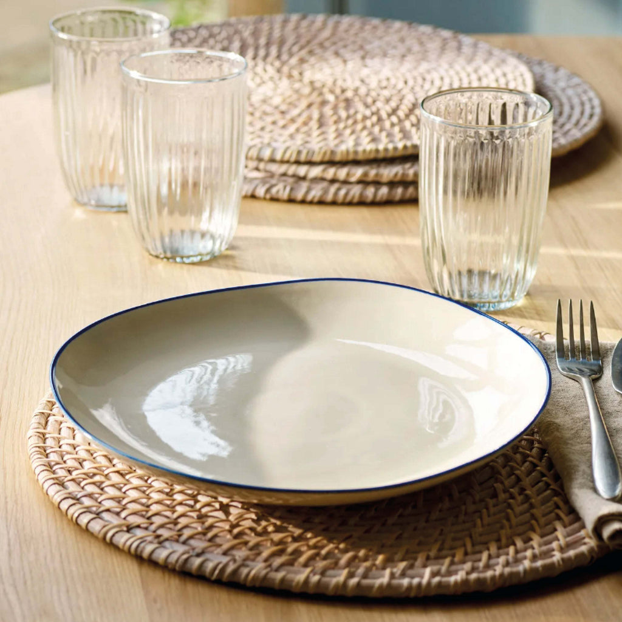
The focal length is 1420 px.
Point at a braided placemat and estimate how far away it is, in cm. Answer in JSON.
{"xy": [324, 540], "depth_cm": 67.8}
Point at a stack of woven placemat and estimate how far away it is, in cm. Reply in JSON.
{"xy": [365, 99], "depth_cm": 120.2}
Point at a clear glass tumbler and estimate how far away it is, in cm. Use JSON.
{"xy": [483, 192], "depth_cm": 90.8}
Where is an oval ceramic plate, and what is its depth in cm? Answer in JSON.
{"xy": [301, 390], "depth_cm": 78.2}
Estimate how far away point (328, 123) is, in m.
1.16
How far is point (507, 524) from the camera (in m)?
0.69
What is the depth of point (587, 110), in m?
1.26
